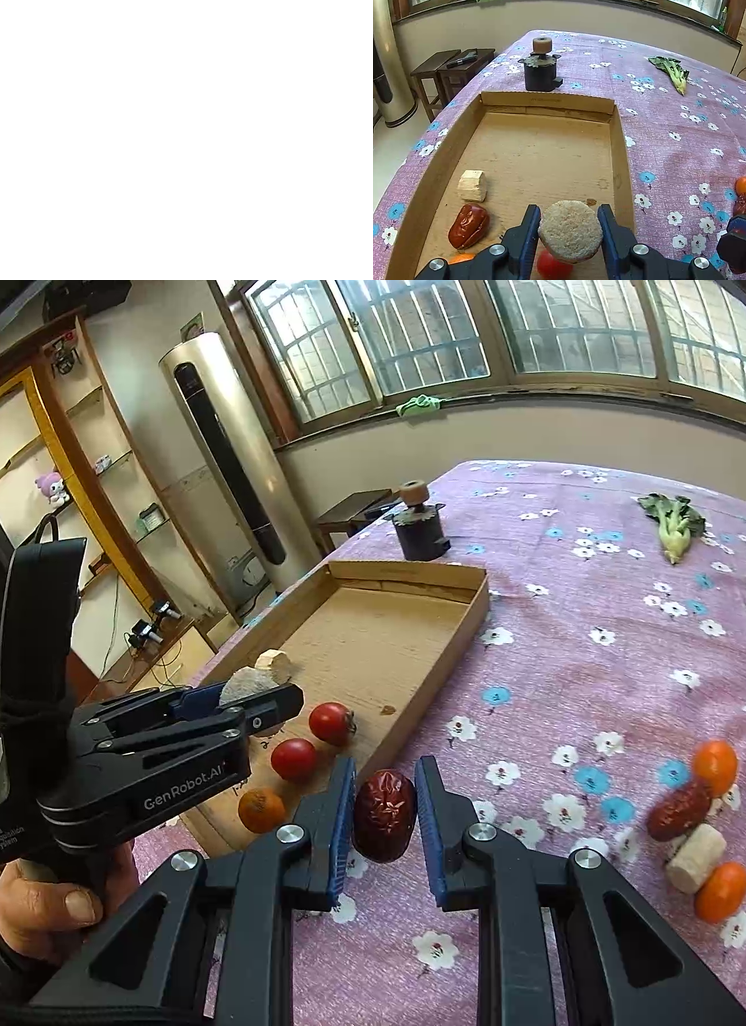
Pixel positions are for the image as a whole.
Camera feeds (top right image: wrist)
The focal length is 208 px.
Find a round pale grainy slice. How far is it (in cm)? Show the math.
Location: (570, 233)
Edge pixels: (542, 242), (597, 220)
Apparent size = sqrt((597 - 542)^2 + (242 - 220)^2) = 59 px
Physical size: about 2.9 cm
Distance = focal length * physical size / apparent size = 208 * 2.9 / 59 = 10.2 cm
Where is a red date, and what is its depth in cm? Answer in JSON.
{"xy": [468, 230], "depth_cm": 15.8}
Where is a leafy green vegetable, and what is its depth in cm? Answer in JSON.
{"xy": [672, 72], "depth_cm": 43.0}
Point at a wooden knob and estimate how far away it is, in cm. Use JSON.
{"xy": [542, 46], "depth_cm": 30.5}
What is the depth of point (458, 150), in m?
0.238
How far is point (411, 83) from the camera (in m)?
1.468
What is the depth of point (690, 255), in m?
0.174
